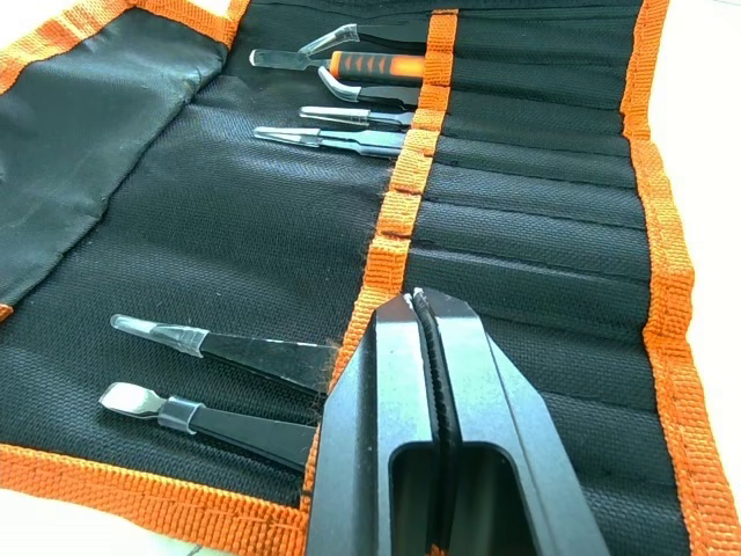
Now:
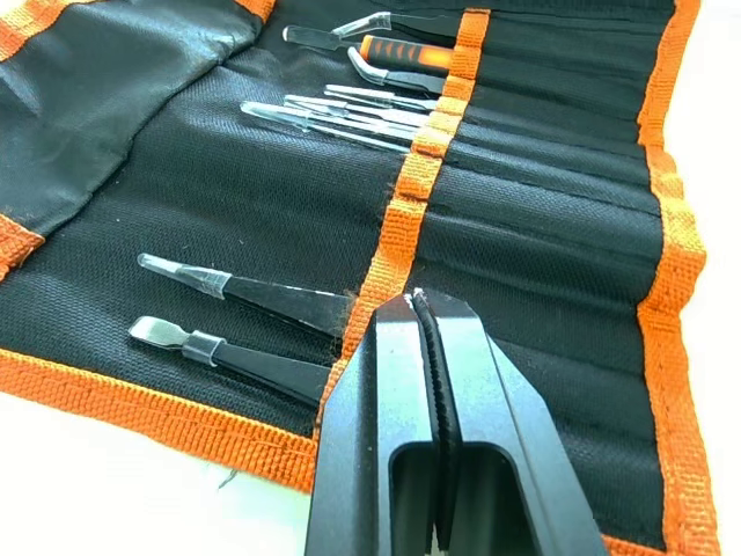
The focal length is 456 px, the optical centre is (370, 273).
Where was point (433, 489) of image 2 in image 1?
on the gripper
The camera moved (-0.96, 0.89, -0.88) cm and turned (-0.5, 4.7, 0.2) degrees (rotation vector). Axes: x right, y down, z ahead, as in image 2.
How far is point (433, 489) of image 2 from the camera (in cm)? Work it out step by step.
Match in image 1: it moves with the camera, so can't triangulate
Estimated depth ≈ 5.9 cm
